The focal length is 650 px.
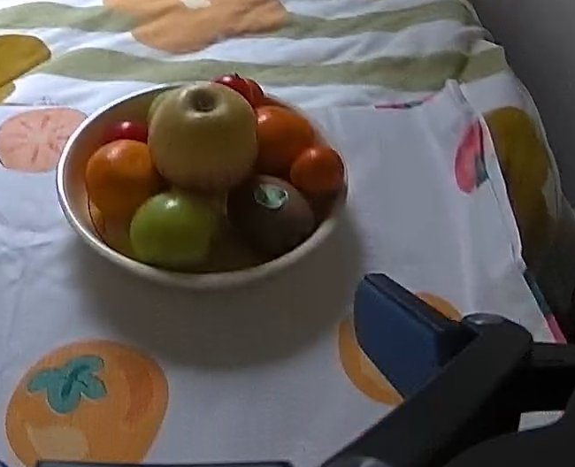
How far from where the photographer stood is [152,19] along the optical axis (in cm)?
97.1

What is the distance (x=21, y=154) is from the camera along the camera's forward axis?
1.611 feet

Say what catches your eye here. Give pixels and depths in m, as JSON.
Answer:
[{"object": "green apple", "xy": [175, 232], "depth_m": 0.393}, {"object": "large yellow-brown pear", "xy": [203, 136], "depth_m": 0.398}, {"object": "kiwi", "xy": [272, 211], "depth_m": 0.422}]

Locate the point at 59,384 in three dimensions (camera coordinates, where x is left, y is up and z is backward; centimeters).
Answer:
(13.0, -9.2, -36.8)

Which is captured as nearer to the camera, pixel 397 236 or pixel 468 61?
pixel 397 236

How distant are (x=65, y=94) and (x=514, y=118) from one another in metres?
0.598

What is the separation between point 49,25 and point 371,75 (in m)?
0.495

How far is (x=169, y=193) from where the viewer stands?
414mm

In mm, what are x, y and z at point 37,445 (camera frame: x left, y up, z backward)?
(133, -123, -339)

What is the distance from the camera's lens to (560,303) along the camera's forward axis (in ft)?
2.988

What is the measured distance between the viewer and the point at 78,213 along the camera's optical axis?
0.419m

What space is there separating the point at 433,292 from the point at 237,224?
0.466 feet

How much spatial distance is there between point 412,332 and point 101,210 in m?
0.353

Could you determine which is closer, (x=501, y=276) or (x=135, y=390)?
(x=135, y=390)

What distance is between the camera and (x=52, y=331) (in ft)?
1.280

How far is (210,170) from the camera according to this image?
0.405 meters

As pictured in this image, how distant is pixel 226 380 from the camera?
38.6 centimetres

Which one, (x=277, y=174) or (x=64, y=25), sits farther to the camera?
(x=64, y=25)
